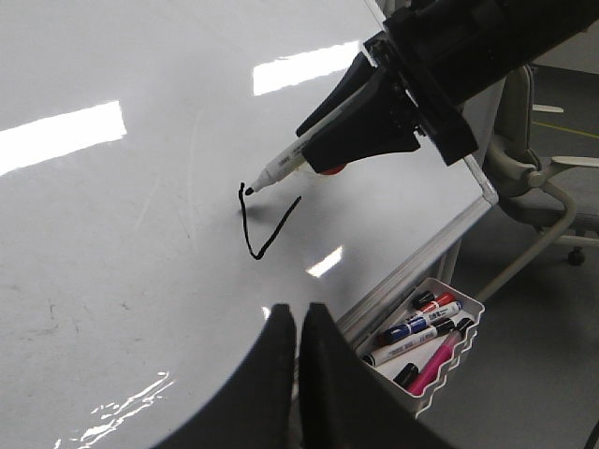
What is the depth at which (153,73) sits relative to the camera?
32.8 cm

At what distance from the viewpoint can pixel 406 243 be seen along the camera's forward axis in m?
0.45

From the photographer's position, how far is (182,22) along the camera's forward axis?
363mm

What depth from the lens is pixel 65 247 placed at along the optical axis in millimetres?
251

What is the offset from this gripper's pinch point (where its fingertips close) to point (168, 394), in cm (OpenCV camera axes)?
(-7.2, 7.0, 13.7)

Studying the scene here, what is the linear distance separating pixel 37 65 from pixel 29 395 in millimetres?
186

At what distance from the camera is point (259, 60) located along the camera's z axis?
0.40 meters

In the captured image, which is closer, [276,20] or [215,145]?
[215,145]

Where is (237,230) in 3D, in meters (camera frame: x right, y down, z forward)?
(-0.044, 0.017, 0.320)

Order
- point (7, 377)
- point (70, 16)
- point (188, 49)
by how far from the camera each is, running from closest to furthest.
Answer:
point (7, 377) < point (70, 16) < point (188, 49)

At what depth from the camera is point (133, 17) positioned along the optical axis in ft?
1.10

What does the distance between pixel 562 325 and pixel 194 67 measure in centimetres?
177.8

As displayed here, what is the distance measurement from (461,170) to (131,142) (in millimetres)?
405

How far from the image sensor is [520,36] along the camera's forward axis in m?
0.26

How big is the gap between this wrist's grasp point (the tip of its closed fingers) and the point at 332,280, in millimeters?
253

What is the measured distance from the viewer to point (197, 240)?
299mm

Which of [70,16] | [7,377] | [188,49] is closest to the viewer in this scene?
[7,377]

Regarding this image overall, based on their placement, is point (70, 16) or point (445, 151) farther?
point (70, 16)

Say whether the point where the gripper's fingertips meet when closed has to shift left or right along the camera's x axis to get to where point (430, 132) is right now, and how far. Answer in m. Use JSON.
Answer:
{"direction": "right", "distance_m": 0.074}

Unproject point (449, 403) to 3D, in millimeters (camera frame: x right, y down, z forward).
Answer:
(444, 587, 1382)

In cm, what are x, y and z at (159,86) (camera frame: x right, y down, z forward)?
(-9.9, -8.4, 32.7)

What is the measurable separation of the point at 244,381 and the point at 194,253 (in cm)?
22.5

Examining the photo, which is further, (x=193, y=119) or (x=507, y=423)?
(x=507, y=423)

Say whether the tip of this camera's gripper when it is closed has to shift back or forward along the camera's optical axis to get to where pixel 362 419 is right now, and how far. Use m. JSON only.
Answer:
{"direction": "back", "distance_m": 0.049}

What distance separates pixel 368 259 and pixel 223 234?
147mm

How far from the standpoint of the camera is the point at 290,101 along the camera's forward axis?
408mm

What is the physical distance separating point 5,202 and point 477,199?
0.48 m
